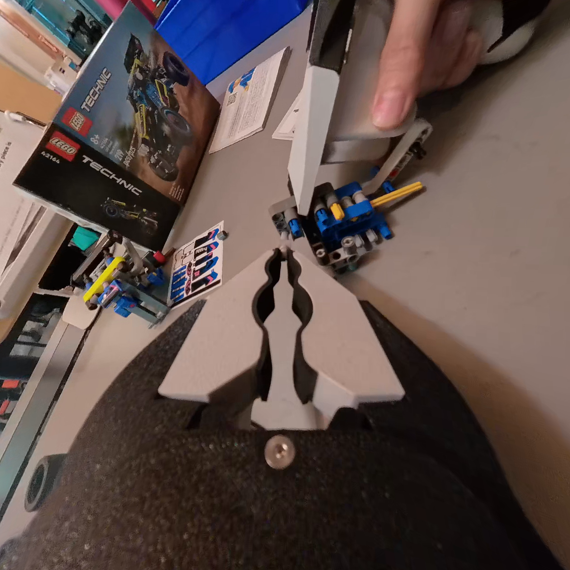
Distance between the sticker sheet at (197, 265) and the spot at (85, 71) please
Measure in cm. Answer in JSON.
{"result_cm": 22.4}
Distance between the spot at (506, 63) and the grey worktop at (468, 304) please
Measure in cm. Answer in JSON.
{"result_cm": 15.1}
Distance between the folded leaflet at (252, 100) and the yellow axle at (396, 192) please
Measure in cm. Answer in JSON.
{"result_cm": 27.8}
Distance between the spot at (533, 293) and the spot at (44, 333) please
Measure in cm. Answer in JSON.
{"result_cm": 288.0}
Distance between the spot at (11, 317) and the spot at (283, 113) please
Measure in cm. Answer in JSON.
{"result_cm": 38.5}
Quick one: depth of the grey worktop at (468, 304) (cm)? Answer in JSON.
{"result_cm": 11.7}
